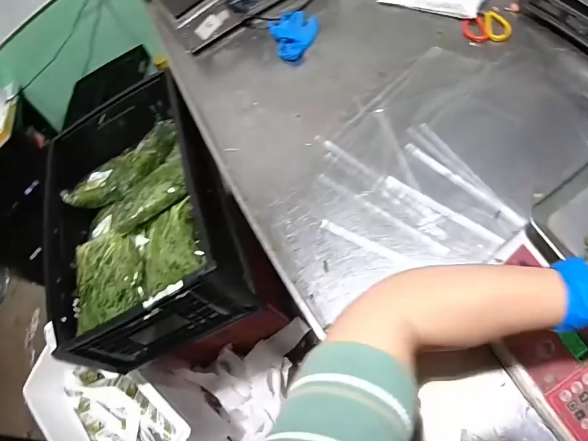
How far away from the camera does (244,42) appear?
0.936 m

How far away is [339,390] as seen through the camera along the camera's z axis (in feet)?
0.727

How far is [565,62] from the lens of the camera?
2.088ft

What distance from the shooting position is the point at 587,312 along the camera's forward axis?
25.3 centimetres

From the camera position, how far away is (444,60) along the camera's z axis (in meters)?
0.717

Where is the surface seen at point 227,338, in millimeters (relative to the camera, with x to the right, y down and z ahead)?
(-216, 370, 1236)

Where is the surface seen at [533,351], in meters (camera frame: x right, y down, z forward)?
(0.287, 0.165, 0.417)

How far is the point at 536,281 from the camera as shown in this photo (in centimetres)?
27.2

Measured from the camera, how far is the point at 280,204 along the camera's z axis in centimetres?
66.5

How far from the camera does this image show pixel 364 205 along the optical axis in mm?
618

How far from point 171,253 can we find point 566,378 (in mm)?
655

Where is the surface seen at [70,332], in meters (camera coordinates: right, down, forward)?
(-0.460, 0.223, 0.714)

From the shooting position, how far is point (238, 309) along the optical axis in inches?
30.74

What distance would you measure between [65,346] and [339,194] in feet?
1.921
